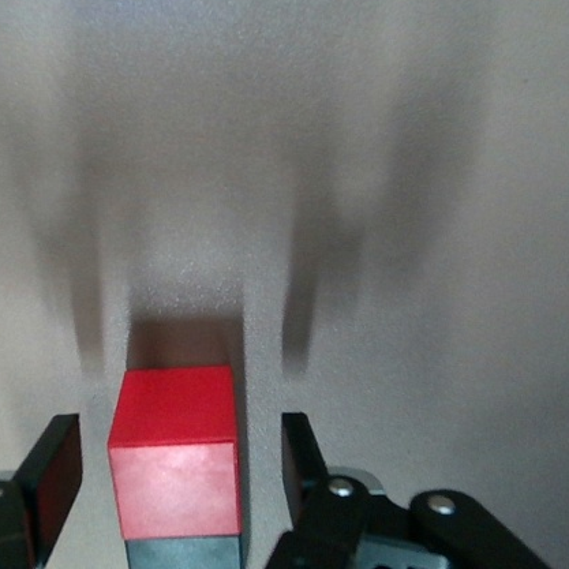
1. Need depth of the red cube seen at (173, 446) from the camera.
13.8cm
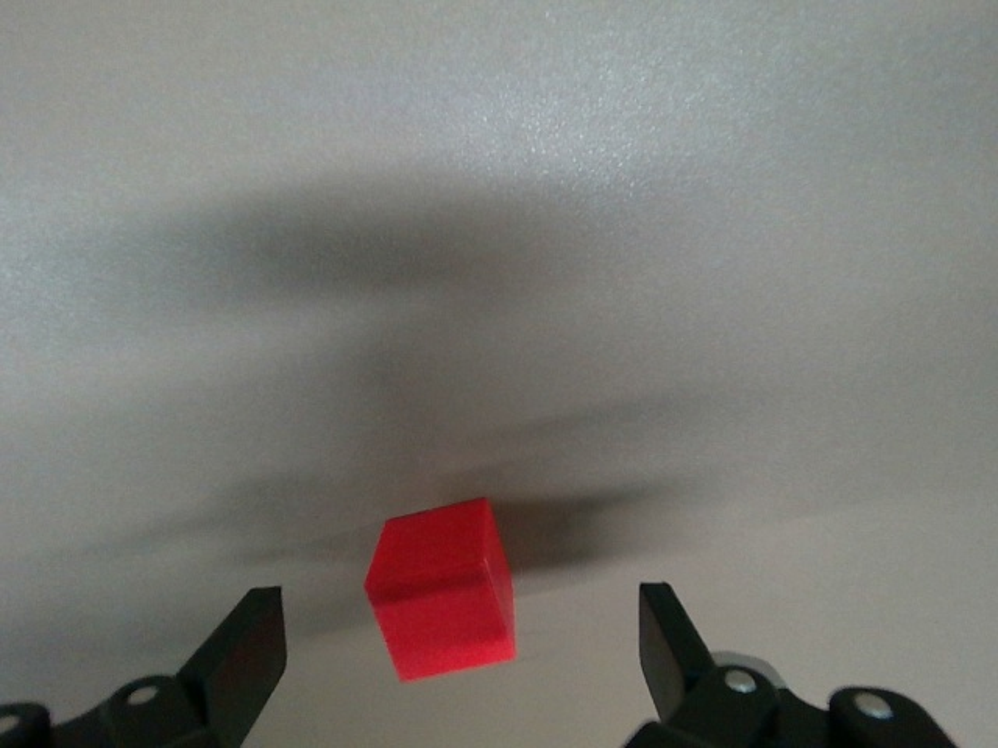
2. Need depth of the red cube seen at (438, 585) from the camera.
16.1cm
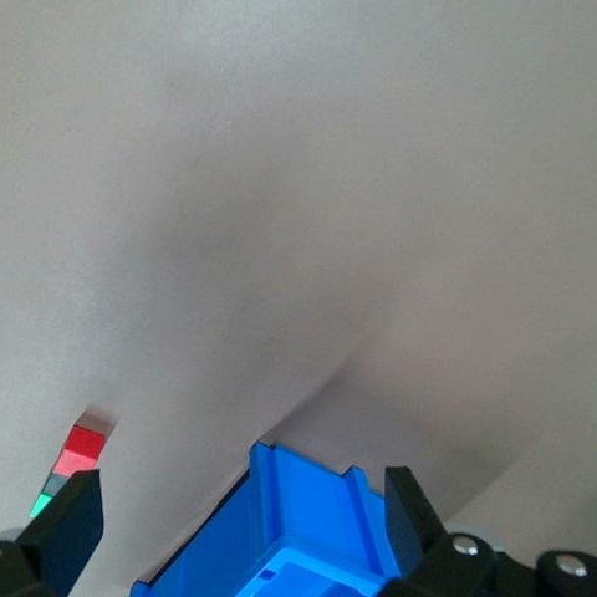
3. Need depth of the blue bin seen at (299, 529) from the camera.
43.2cm
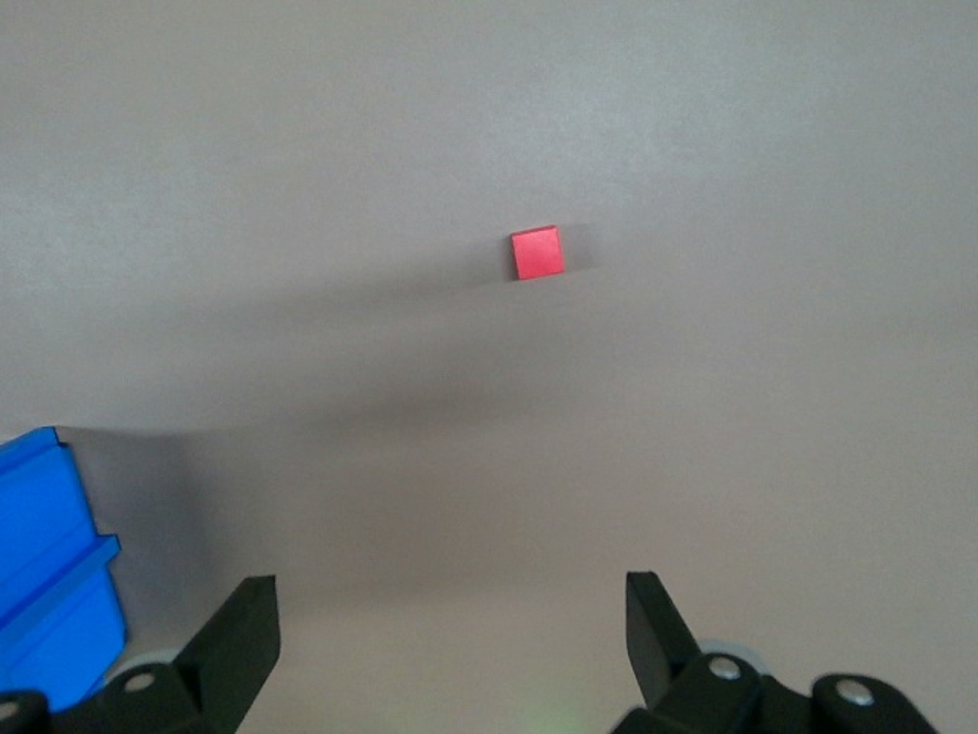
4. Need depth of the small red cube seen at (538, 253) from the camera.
45.3cm
